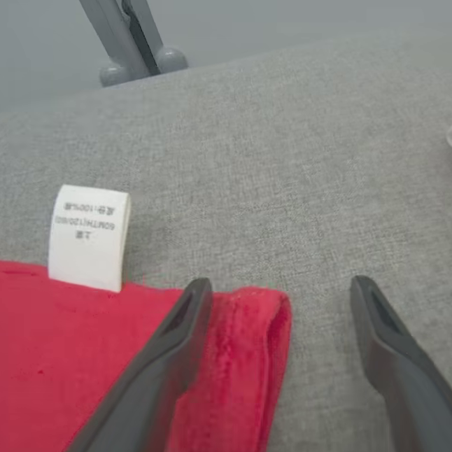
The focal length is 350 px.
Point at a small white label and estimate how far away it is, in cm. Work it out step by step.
Position in the image: (92, 210)
Opposite edges: (83, 285), (93, 188)
Apparent size = √((93 − 83)² + (285 − 188)²) = 98 px
Real size ≈ 3.4 cm
Distance = focal length × real size ÷ apparent size = 350 × 3.4 ÷ 98 = 12.1 cm
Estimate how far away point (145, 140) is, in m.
0.183
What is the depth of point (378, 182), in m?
0.144
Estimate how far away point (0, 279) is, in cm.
12.3
